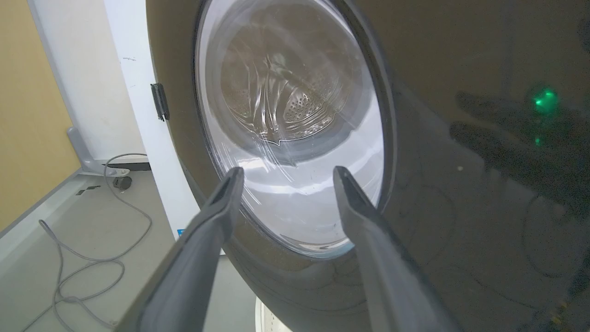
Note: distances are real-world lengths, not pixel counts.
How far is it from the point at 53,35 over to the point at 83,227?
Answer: My estimate is 68.1 centimetres.
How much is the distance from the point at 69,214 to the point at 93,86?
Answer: Estimated: 49.2 centimetres.
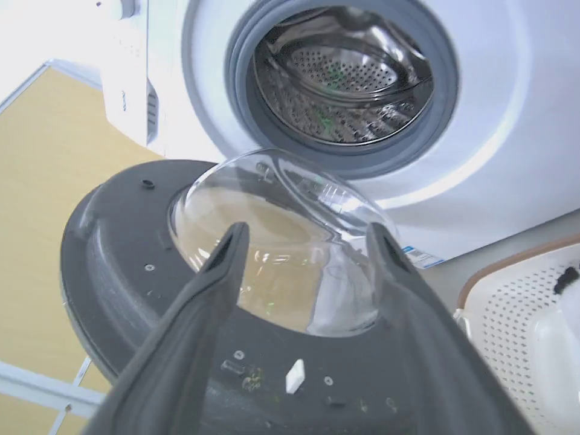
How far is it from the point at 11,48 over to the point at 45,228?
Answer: My estimate is 79.7 centimetres.
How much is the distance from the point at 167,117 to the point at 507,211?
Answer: Estimated: 66.1 centimetres.
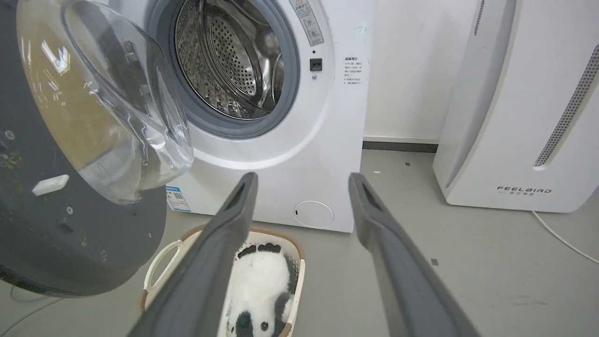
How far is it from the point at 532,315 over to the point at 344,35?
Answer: My estimate is 70.6 centimetres.
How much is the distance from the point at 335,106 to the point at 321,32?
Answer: Estimated: 13.0 centimetres.
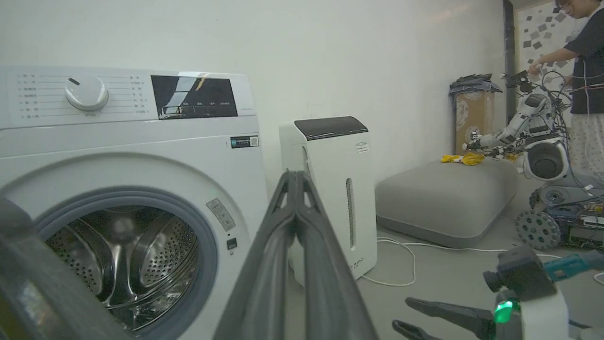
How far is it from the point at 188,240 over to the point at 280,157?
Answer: My estimate is 67.4 centimetres.
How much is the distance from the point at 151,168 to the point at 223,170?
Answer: Estimated: 13.0 centimetres.
